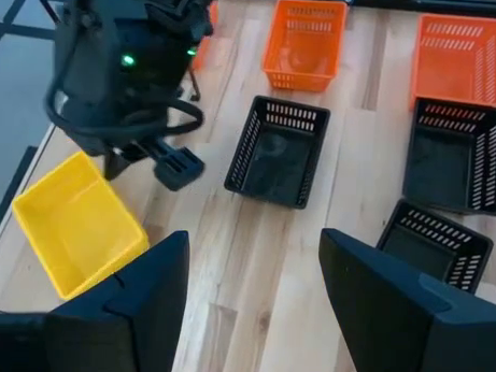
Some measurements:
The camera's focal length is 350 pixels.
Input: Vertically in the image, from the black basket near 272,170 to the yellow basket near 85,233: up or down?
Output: down
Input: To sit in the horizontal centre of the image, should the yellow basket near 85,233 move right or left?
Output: right
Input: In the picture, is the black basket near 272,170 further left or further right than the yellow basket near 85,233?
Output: right
